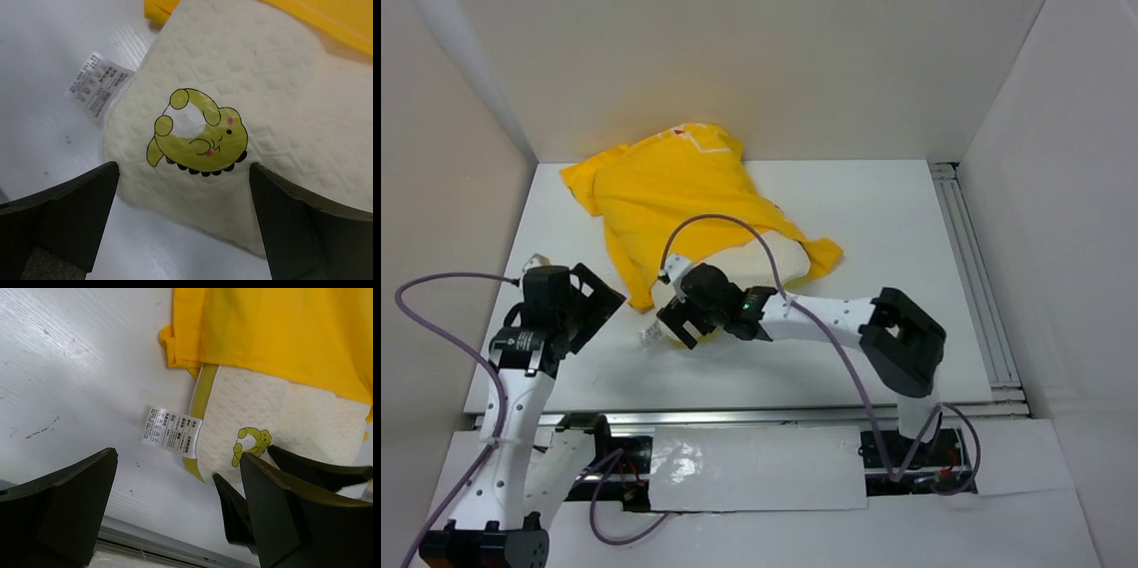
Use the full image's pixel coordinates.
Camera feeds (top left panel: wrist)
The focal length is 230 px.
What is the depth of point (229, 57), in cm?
14.3
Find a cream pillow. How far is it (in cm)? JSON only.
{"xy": [291, 87], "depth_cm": 14.6}
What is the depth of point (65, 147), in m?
0.224
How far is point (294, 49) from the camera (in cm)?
14.5
